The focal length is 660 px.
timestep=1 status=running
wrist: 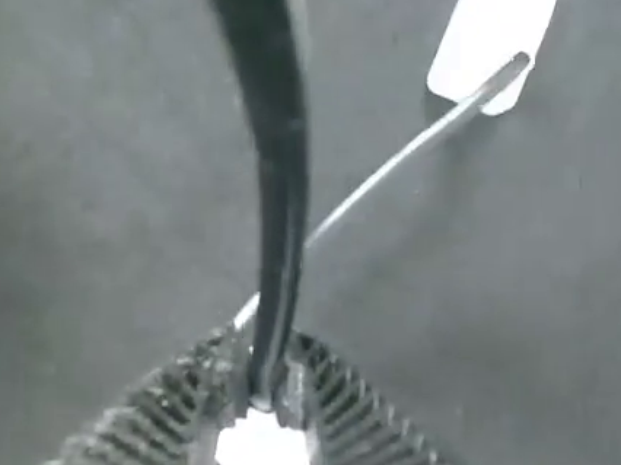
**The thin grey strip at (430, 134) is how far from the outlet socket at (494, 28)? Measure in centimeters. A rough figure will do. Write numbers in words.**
four centimetres

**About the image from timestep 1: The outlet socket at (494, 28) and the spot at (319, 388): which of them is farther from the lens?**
the outlet socket at (494, 28)

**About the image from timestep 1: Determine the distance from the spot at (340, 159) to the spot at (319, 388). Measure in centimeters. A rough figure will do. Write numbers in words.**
fifteen centimetres

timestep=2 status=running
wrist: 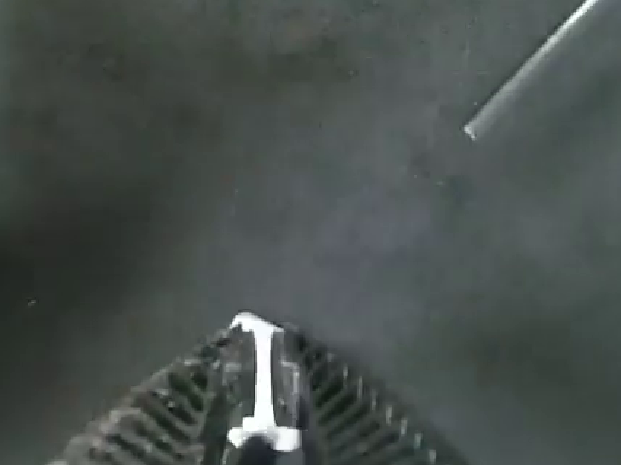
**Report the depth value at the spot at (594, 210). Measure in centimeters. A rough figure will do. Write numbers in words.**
twenty-four centimetres

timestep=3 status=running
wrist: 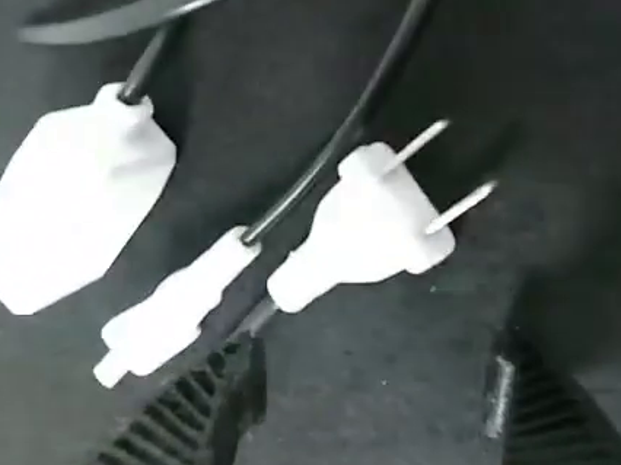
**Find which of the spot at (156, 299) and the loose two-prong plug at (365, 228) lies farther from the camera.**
the spot at (156, 299)

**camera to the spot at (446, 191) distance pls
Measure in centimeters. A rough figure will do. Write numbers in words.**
eleven centimetres

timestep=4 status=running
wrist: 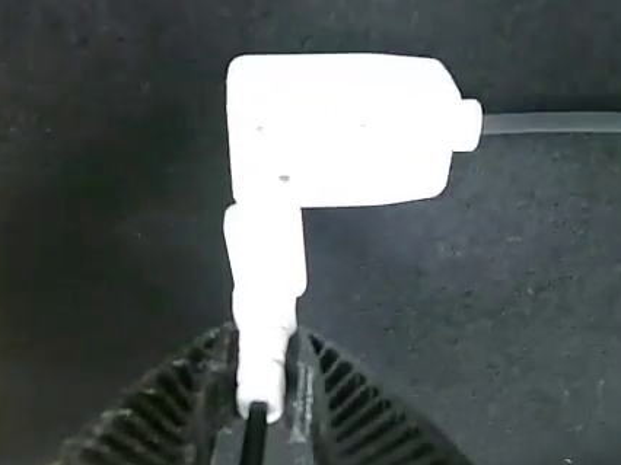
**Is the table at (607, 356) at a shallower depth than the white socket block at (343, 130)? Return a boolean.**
false

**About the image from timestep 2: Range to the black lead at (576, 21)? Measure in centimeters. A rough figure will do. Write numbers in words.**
twenty-three centimetres

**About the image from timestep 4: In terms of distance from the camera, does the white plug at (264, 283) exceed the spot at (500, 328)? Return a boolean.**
false

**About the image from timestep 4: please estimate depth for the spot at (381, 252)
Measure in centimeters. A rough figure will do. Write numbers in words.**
eighteen centimetres

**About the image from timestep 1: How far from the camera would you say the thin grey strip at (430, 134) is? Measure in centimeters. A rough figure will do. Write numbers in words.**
twenty-five centimetres

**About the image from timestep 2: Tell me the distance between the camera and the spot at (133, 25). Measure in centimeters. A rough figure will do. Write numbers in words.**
twenty-two centimetres

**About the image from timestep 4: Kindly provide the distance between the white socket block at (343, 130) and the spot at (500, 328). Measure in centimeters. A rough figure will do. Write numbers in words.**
nine centimetres

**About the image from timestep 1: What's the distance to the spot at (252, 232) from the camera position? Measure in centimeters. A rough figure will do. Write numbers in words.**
twenty-five centimetres

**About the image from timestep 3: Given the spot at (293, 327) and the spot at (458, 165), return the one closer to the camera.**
the spot at (458, 165)

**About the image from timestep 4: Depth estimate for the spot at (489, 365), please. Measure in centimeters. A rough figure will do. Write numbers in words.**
twenty centimetres

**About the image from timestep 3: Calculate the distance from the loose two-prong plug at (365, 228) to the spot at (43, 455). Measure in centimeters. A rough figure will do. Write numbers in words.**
sixteen centimetres

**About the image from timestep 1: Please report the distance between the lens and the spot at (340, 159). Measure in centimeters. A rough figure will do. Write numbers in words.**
twenty-five centimetres

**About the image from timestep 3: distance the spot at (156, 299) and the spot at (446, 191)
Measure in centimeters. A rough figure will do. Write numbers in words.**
seven centimetres

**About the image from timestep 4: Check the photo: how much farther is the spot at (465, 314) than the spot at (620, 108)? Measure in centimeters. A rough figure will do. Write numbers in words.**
four centimetres

